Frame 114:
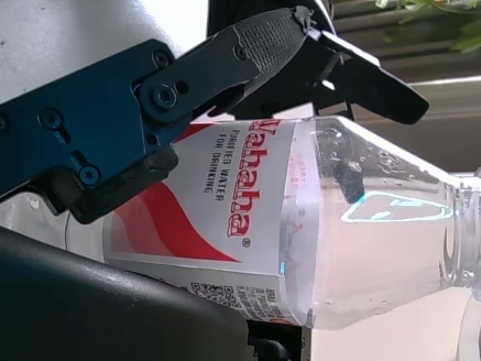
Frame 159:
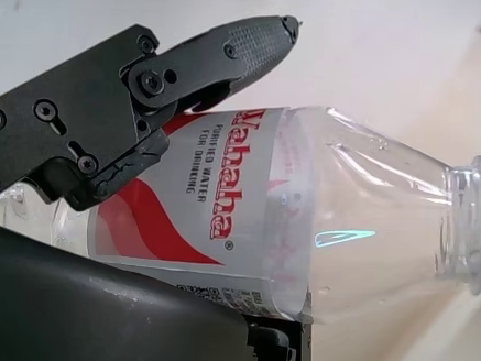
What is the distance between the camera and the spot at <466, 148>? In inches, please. Approx. 29.0in.
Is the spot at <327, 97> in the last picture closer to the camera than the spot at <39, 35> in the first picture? No.
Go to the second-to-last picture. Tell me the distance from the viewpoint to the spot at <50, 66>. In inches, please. Approx. 6.8in.
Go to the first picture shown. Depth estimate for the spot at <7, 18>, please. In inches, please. Approx. 6.0in.
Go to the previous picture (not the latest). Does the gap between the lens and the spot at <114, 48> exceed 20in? No.
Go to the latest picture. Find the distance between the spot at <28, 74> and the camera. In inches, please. Approx. 7.7in.
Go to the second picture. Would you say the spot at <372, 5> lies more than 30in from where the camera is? No.
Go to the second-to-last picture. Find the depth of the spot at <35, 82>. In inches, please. Approx. 6.5in.
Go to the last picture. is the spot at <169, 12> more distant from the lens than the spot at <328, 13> No.
